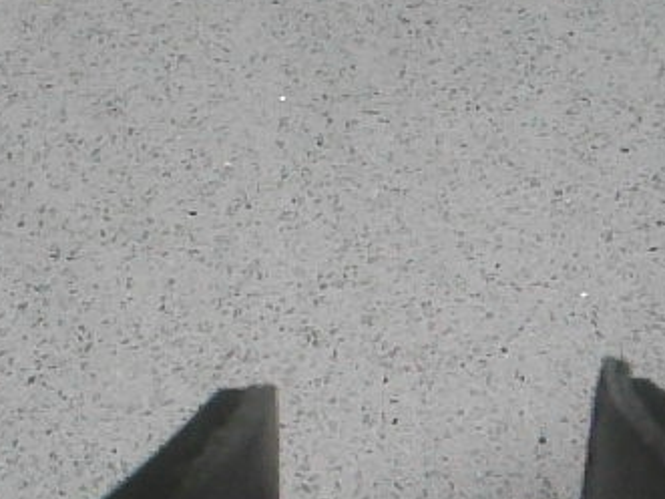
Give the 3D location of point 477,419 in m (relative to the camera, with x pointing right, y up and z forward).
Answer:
(0.047, -0.055, 0.321)

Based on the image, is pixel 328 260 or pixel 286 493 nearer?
pixel 286 493

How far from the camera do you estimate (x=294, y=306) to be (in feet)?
1.155

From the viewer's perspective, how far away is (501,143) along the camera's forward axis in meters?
0.373

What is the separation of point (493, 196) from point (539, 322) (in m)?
0.054

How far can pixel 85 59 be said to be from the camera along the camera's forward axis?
1.400 feet

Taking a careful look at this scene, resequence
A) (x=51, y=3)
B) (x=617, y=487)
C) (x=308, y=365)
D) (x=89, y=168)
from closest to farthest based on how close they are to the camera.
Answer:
1. (x=617, y=487)
2. (x=308, y=365)
3. (x=89, y=168)
4. (x=51, y=3)

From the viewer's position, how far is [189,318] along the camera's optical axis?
356 millimetres

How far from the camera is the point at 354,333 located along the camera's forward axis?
34.3 cm

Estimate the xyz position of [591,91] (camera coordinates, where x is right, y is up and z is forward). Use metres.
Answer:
(0.102, 0.062, 0.379)

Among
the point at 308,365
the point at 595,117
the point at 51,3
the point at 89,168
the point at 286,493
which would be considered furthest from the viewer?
the point at 51,3

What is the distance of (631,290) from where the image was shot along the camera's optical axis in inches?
13.16

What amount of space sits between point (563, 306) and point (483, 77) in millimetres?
107

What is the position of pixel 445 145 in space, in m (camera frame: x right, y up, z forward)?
(0.043, 0.040, 0.377)

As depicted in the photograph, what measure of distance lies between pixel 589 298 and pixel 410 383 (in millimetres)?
69

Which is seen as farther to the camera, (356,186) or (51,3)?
(51,3)

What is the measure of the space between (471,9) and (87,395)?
21.6 cm

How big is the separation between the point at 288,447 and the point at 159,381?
52 mm

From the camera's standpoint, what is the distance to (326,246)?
1.188 feet

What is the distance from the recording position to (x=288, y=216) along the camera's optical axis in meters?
0.372

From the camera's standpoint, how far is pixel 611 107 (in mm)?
373

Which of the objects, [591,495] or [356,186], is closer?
[591,495]

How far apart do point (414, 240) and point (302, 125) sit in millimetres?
71
